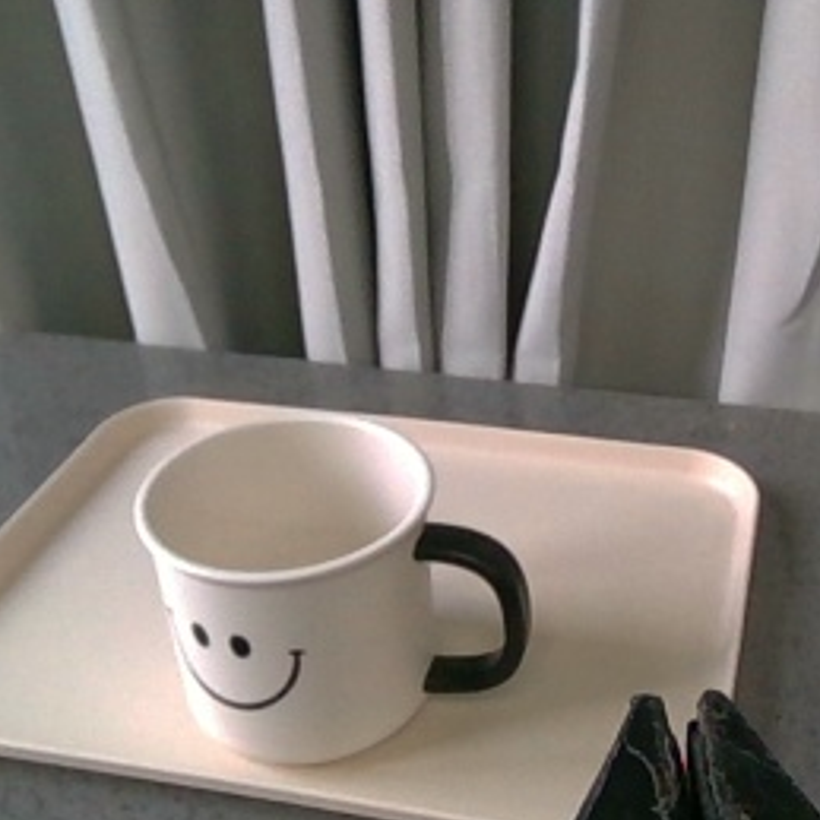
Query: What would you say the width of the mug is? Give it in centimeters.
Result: It measures about 10.4 cm.
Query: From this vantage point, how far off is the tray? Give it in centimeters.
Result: I'd say 47.1 cm.
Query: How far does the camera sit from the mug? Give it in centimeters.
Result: Estimated at 46.5 cm.
